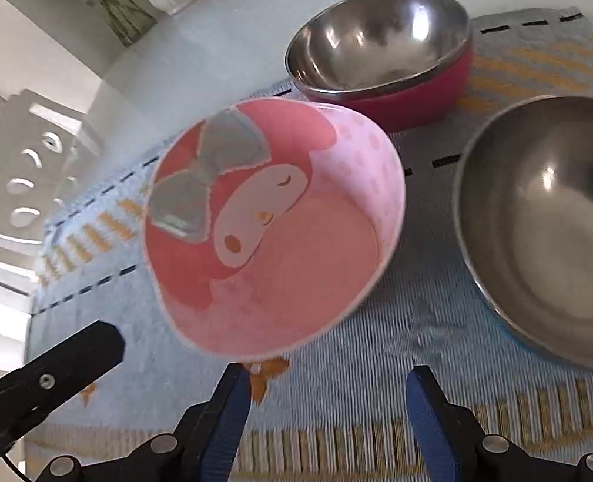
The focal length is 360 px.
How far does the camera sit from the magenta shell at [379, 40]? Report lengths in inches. Around 8.8 inches.
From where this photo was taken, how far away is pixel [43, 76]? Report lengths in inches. Roughly 23.7 inches from the viewpoint.
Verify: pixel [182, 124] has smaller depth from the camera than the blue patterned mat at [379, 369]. No.
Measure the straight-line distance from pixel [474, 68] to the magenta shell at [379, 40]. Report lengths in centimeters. About 7.6 centimeters.
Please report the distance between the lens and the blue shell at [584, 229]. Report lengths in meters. About 0.137 meters.
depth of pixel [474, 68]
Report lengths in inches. About 9.0 inches from the camera.
